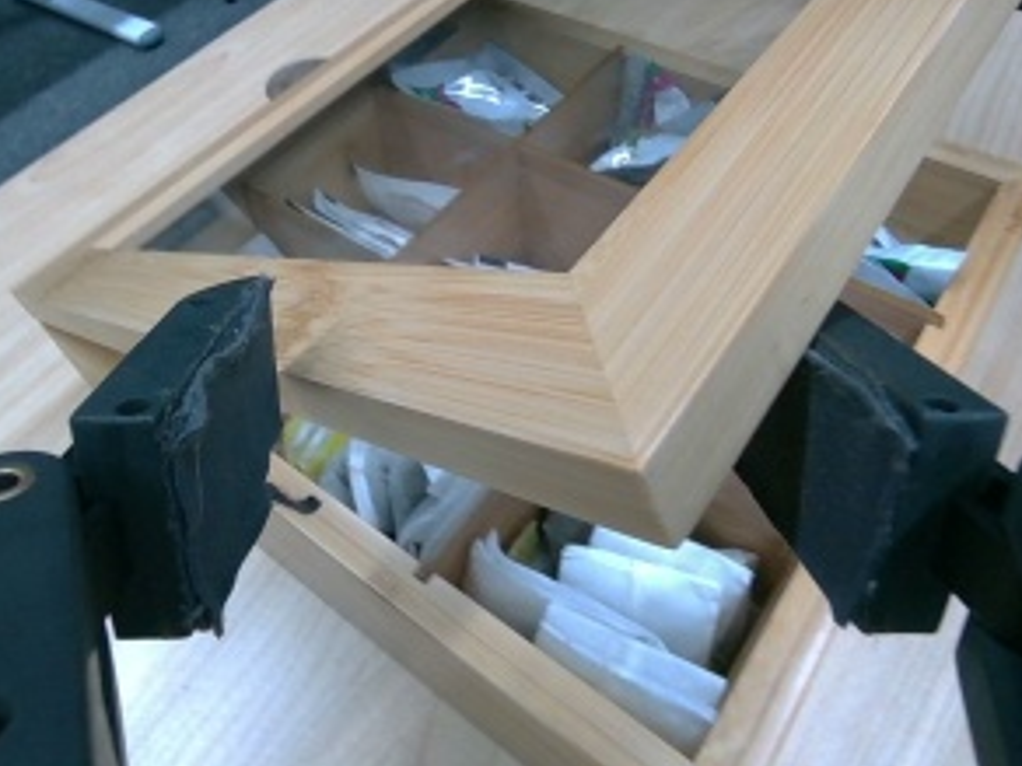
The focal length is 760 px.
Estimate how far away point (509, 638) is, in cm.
16.7
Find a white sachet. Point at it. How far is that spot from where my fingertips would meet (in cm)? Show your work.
Where the fingertips would meet: at (519, 363), depth ≈ 11.2 cm
White sachet: at (666, 690), depth ≈ 16.1 cm
Forward = object depth − fingertip depth = 16.1 − 11.2 = 4.9 cm
Right of the fingertips ≈ 3.6 cm
Down from the fingertips ≈ 7.0 cm
Total distance = √(forward² + right² + down²) = √(4.9² + 3.6² + 7.0²) = 9.3 cm
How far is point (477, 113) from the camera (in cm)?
30.8
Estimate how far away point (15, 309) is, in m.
0.34
